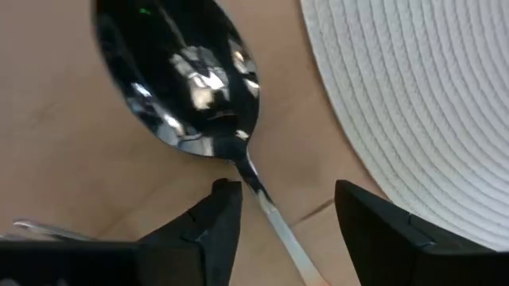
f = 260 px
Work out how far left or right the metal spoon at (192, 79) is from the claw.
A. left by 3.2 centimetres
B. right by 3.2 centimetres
A
